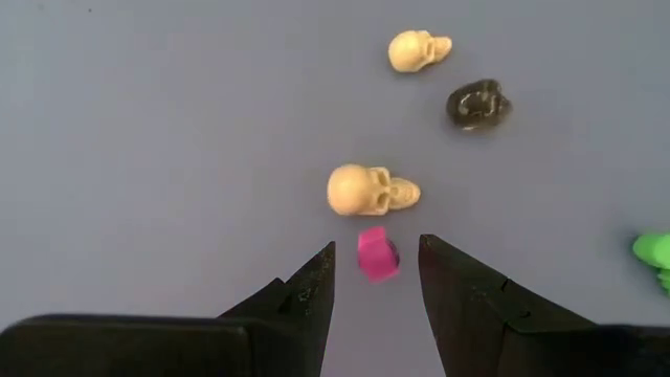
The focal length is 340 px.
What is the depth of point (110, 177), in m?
0.153
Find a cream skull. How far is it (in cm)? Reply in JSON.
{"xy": [366, 193], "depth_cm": 11.9}
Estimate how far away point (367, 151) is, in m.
0.138
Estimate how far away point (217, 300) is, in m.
0.142
